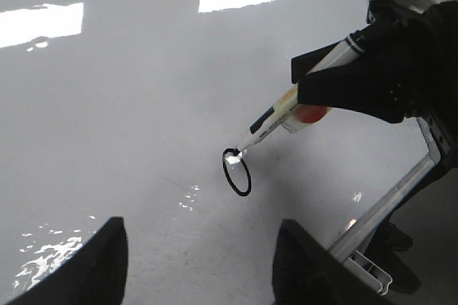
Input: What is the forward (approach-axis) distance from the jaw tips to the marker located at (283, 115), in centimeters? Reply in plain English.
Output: In the gripper's forward direction, the gap from the tips to the marker located at (283, 115) measures 18.6 centimeters.
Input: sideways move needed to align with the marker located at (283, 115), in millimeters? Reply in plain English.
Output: Seen from the wrist camera, the marker located at (283, 115) is offset from the fingertips by 63 millimeters right.
